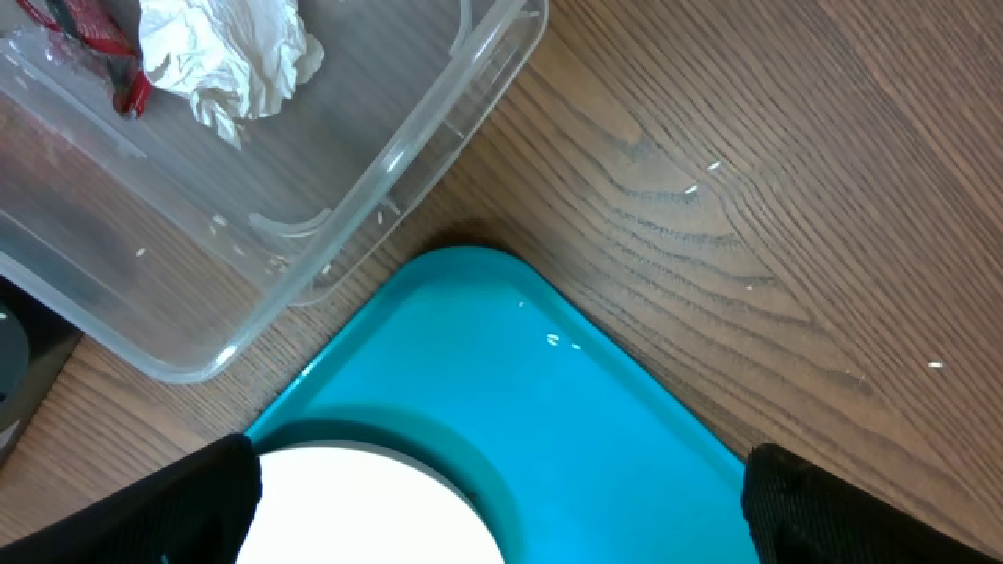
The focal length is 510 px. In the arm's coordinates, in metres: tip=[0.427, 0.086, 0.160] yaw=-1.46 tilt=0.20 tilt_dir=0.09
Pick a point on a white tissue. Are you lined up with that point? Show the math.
White tissue: at (231, 54)
Going straight down, the gripper lands at: (501, 270)
Gap right in the picture ≈ -0.100 m
Gap up in the picture ≈ 0.092 m
Picture right, in the arm's axes = (cos(yaw), sin(yaw)) = (cos(-1.46), sin(-1.46)) = (0.111, -0.994)
Picture up, in the arm's axes = (-sin(yaw), cos(yaw)) = (0.994, 0.111)
Move = gap right · picture right + gap up · picture up = -0.100 · (0.111, -0.994) + 0.092 · (0.994, 0.111) = (0.080, 0.110) m
Goal = tip + move = (0.427, 0.086) + (0.080, 0.110) = (0.507, 0.196) m
Distance to move = √(0.080² + 0.110²) = 0.136 m
Lined up (within 0.02 m)? 0.136 ≥ 0.02, so no
